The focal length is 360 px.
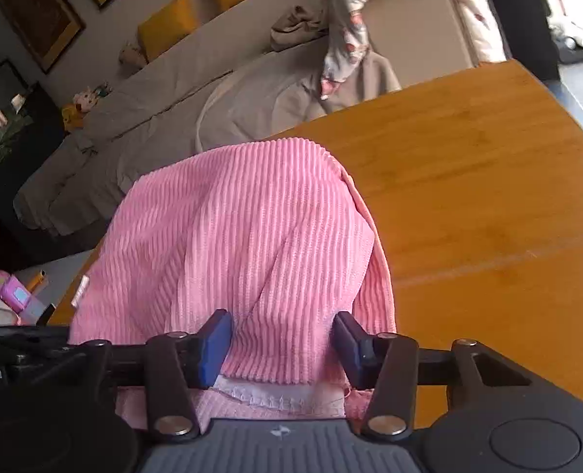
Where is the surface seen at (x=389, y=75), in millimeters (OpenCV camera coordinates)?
(232, -380, 776)

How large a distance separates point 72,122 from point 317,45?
6.682 ft

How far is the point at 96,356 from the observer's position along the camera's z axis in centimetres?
7.6

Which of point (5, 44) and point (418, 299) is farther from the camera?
point (5, 44)

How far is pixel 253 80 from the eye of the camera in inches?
42.77

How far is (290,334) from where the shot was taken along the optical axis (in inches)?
4.97

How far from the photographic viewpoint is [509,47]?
99.5cm

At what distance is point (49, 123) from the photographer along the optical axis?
2.282 m

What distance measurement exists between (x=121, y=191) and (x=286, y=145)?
1.481 m

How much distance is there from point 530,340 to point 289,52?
1238 mm

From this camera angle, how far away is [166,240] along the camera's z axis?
17.7 cm

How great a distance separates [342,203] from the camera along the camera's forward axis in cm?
16.0

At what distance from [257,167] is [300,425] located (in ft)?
0.447

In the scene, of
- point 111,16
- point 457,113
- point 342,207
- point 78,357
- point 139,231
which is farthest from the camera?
point 111,16

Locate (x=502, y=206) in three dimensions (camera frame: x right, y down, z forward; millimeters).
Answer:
(123, -17, 186)

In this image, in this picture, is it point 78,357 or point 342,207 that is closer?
point 78,357

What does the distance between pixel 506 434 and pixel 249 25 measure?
5.449 feet

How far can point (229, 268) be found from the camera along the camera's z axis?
15.1 cm

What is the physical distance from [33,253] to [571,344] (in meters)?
2.730

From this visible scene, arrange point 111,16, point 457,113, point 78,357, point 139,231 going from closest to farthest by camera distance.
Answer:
point 78,357
point 139,231
point 457,113
point 111,16

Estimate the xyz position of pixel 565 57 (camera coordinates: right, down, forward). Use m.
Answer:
(1.184, -0.766, 1.082)

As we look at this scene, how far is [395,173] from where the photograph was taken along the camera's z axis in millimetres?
262

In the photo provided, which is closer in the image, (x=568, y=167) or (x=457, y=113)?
(x=568, y=167)
